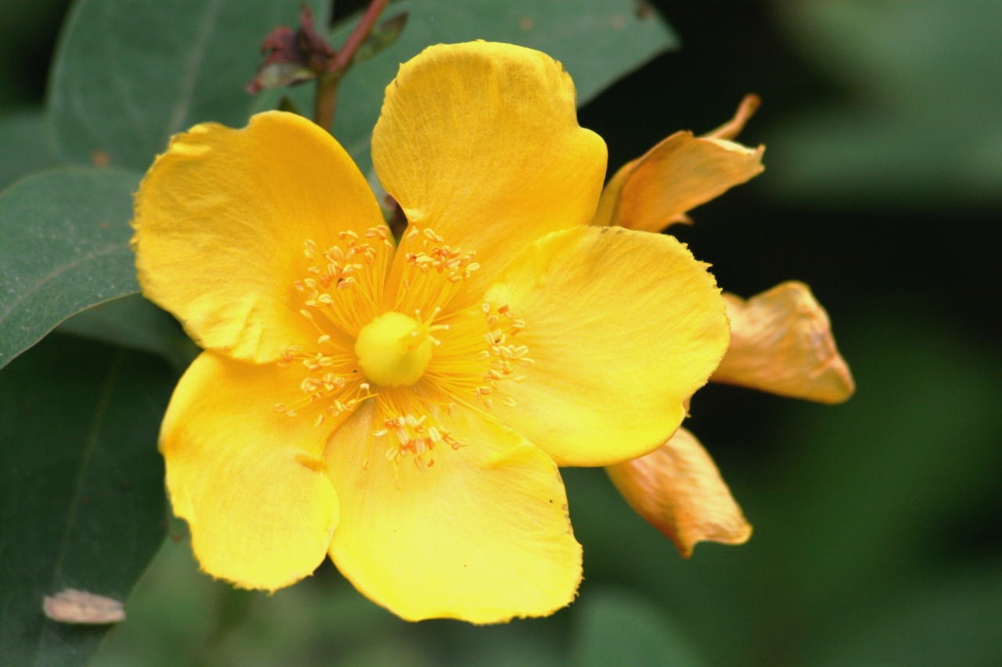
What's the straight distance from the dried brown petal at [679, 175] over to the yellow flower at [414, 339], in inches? 1.2
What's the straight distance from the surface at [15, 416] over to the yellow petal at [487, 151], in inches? 2.2
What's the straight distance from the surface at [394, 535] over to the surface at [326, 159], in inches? 1.4
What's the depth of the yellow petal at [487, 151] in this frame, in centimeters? 13.9
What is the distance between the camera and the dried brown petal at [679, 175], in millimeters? 142
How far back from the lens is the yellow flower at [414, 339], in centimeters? 14.7
